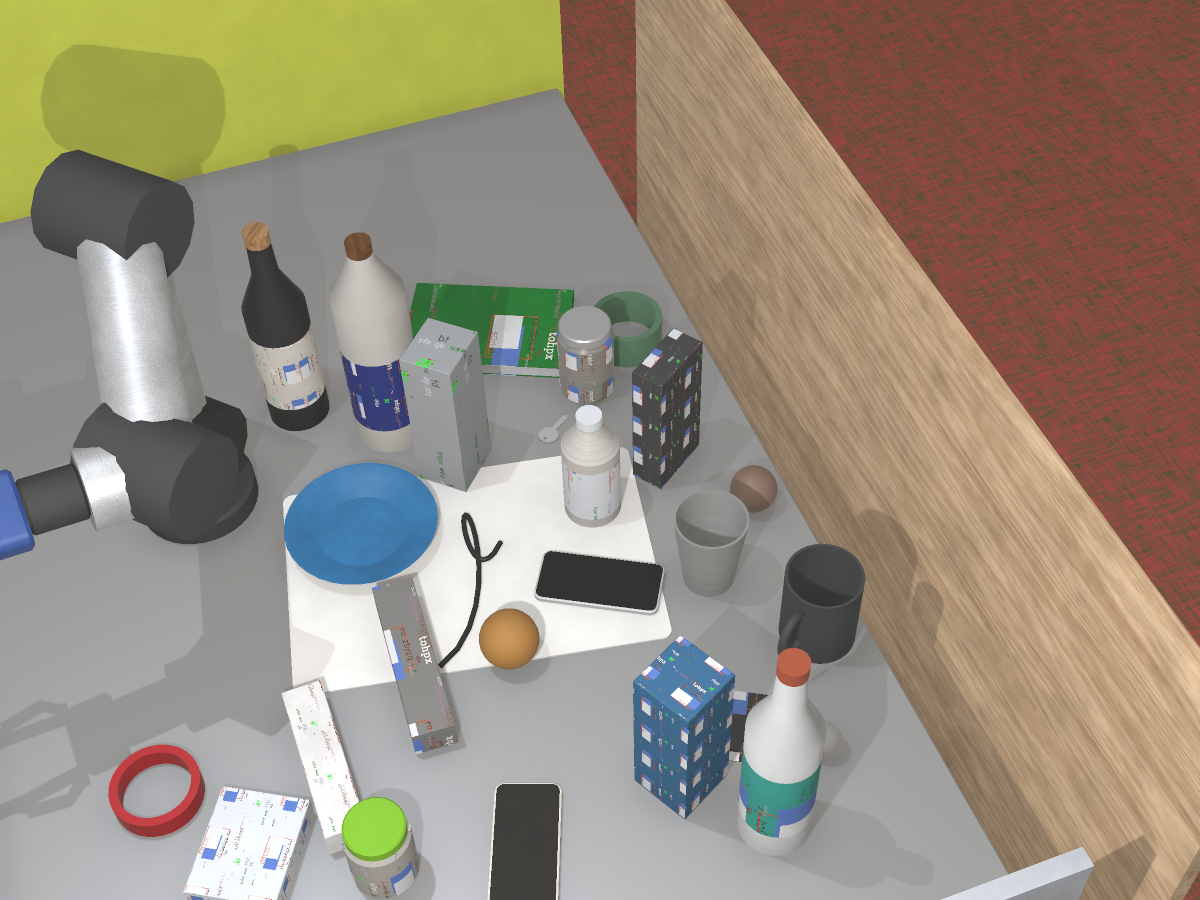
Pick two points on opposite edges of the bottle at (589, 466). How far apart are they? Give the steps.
Actual size: about 6.5 cm
Endpoints: (562, 467), (619, 465)
Size in the image = sqrt((619 - 562)^2 + (467 - 465)^2) = 57 px
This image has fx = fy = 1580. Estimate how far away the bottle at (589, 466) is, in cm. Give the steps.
Depth = focal length * actual size / size in the image = 1580 * 6.5 / 57 = 180.2 cm
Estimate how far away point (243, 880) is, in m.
1.568
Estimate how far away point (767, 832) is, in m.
1.567
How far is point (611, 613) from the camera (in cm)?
179.6
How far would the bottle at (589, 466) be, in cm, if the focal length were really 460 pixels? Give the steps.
Depth = focal length * actual size / size in the image = 460 * 6.5 / 57 = 52.5 cm
